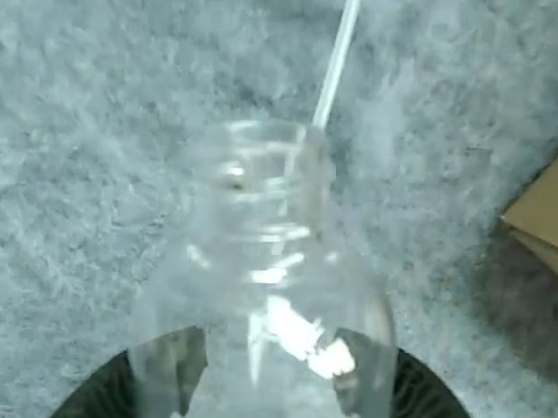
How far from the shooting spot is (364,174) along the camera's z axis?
0.477 ft

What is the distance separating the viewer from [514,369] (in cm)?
16.1

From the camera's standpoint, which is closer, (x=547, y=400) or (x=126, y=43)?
(x=126, y=43)

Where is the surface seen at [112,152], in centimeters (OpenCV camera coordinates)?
(-4.2, -1.4, 13.9)

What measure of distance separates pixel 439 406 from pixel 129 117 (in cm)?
9.7

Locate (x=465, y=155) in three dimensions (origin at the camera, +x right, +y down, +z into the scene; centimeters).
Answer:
(4.9, -1.4, 14.7)

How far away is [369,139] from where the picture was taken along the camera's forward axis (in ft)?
0.472

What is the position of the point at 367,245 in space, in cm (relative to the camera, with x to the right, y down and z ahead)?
(2.4, 1.0, 14.9)

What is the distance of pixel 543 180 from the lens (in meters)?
0.143

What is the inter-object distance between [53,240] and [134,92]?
0.043m

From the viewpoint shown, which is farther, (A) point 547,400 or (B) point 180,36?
(A) point 547,400

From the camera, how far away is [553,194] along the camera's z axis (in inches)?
5.32

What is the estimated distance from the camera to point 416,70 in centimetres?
14.1

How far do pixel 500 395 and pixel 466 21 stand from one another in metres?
0.106

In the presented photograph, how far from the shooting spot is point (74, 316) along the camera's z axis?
14.6cm

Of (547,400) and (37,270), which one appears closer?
(37,270)

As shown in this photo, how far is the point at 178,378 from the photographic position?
0.108 metres

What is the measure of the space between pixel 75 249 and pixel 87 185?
1.7 cm

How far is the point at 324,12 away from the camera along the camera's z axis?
0.137 m

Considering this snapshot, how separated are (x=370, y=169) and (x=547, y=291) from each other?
6.3cm
